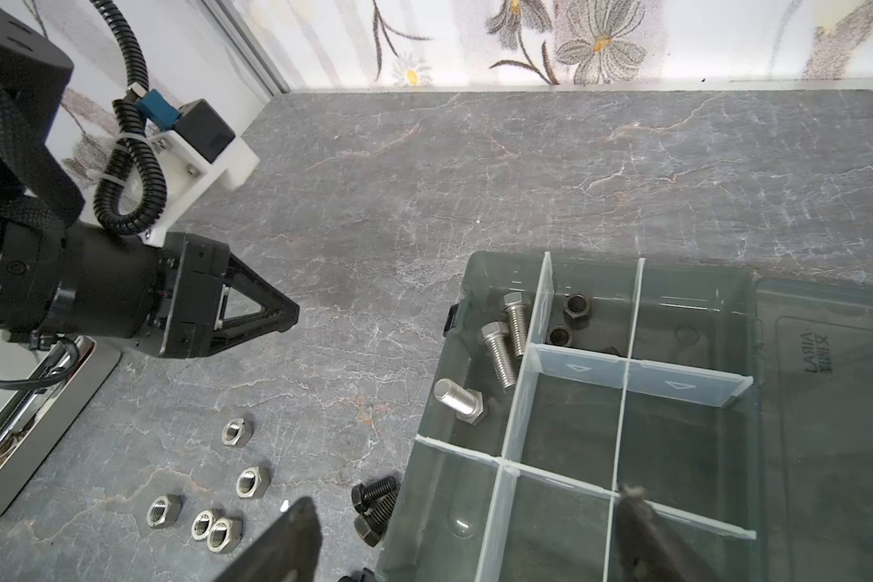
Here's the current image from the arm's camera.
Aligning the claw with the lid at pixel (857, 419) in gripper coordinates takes 0.240 meters right and 0.064 meters down.
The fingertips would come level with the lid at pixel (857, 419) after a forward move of 0.110 meters.
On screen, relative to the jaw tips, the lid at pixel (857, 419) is higher.
